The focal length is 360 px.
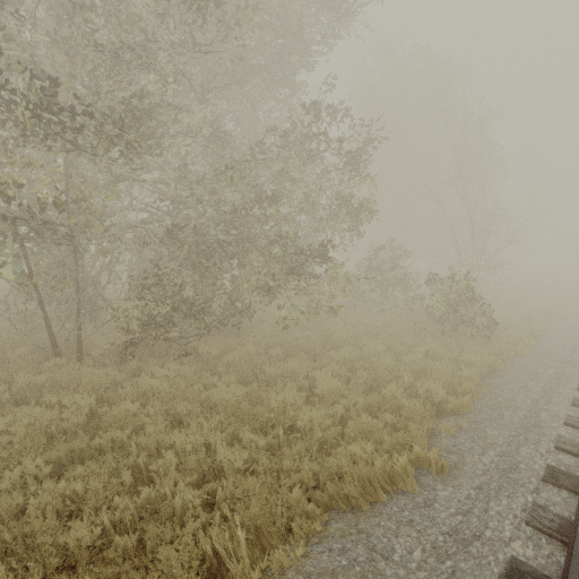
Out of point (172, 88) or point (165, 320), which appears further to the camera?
point (165, 320)

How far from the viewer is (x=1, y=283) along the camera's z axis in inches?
668

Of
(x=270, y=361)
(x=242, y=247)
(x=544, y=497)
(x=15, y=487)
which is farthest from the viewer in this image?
(x=242, y=247)

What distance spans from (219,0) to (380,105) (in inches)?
891

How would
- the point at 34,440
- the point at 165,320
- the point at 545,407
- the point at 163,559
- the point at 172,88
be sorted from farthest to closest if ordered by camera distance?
the point at 165,320
the point at 172,88
the point at 545,407
the point at 34,440
the point at 163,559

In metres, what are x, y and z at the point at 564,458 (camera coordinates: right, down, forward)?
(3.96, 2.44, 4.97)

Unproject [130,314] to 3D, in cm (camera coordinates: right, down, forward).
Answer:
(-375, 62, 876)

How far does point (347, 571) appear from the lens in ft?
11.1

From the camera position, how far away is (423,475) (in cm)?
476

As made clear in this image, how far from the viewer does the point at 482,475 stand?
479 cm

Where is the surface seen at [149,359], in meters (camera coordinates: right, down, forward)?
(-3.51, 1.78, 9.29)

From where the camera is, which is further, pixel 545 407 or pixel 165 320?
pixel 165 320

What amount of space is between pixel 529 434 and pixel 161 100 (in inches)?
349

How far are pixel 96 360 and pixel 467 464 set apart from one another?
8.35 metres

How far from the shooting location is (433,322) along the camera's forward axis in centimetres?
1358

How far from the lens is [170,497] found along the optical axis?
4673 millimetres

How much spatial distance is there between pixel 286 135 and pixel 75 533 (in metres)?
9.25

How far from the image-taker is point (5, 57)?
18.6ft

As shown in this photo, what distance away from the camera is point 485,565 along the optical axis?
330 centimetres

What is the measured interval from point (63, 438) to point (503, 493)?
21.3ft

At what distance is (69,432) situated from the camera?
610 centimetres

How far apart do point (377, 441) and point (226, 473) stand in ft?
8.22

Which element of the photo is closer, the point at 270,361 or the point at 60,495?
the point at 60,495
